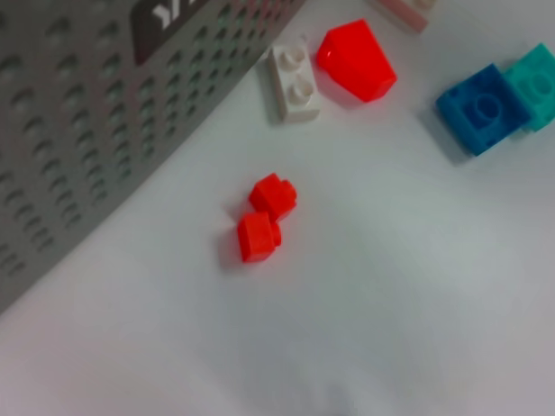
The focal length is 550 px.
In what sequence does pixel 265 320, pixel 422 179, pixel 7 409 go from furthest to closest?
pixel 422 179
pixel 265 320
pixel 7 409

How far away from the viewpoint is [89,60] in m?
0.106

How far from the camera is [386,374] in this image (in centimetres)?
21.1

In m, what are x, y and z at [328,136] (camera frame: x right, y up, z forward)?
(0.022, 0.031, 0.238)

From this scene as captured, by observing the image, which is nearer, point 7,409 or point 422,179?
point 7,409

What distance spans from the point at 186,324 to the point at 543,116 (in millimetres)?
185

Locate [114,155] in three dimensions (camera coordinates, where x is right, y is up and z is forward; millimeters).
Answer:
(-45, 15, 152)

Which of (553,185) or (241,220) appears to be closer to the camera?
(241,220)

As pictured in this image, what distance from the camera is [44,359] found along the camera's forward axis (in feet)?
0.609

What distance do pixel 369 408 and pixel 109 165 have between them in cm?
13.0

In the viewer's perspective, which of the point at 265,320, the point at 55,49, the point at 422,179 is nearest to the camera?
the point at 55,49

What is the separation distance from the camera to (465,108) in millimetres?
250

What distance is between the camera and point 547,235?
9.76 inches

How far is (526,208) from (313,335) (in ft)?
0.381

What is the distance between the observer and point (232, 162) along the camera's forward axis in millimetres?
224

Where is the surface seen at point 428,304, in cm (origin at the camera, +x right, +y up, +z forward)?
(6.1, -3.9, 22.4)

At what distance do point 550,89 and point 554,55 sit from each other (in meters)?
0.031

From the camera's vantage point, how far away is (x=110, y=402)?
18.6 centimetres

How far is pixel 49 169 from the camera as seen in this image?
0.410 ft

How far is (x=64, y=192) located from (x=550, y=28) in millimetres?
258

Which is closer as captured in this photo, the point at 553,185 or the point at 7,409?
the point at 7,409

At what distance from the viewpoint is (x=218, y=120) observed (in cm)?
22.8

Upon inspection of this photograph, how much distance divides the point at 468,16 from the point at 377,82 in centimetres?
7.8
